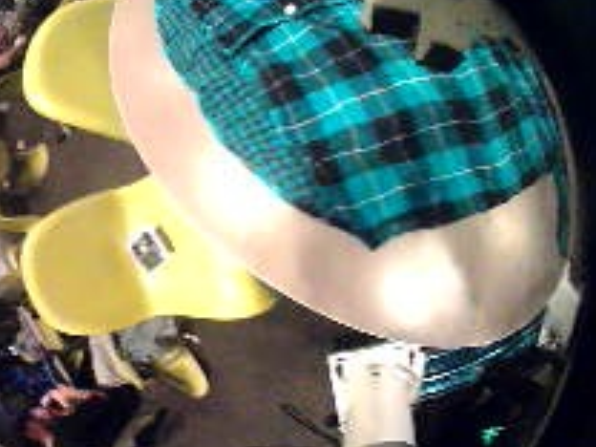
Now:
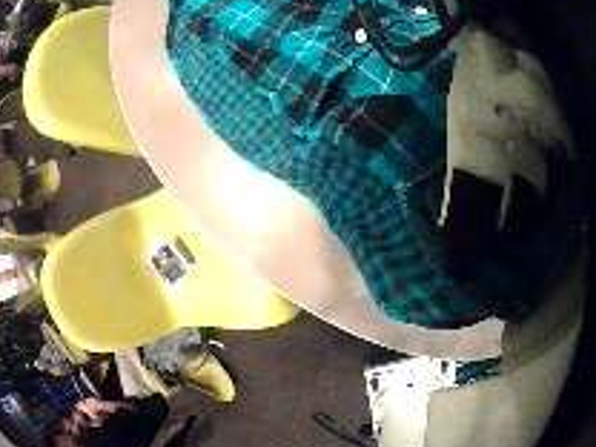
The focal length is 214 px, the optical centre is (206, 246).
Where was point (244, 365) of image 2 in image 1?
[219, 359]
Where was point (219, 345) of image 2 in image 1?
[194, 339]
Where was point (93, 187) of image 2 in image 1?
[80, 174]
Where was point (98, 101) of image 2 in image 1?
[94, 84]
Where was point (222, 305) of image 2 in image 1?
[198, 294]
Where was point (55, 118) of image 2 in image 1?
[51, 97]
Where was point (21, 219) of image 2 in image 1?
[6, 201]
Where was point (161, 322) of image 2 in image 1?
[138, 308]
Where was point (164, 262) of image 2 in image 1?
[144, 249]
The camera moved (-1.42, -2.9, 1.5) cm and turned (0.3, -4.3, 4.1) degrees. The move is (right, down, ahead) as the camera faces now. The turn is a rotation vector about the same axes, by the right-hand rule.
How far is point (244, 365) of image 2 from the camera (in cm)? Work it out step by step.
Match in image 1: (219, 359)
Lens distortion: too large to triangulate
Estimated depth ~ 129.9 cm
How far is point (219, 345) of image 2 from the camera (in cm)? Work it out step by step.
Match in image 1: (194, 339)
Lens distortion: small
Without the rotation = (194, 339) rotated by (-0.3, 4.3, -4.1) degrees = (217, 340)
Parallax in y = 340 - 345 = -5 px, too small to triangulate
Estimated depth ~ 135.0 cm
